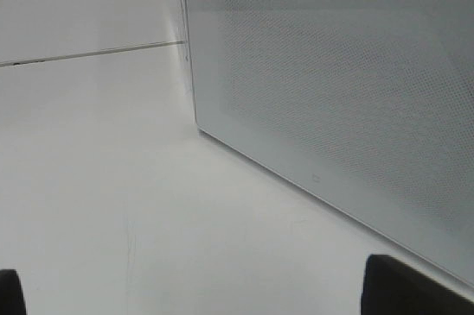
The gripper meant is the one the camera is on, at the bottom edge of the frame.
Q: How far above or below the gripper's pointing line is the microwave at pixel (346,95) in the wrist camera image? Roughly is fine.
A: 2 centimetres up
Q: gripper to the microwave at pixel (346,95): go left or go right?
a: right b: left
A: a
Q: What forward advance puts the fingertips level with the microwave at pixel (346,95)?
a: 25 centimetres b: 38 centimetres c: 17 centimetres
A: a
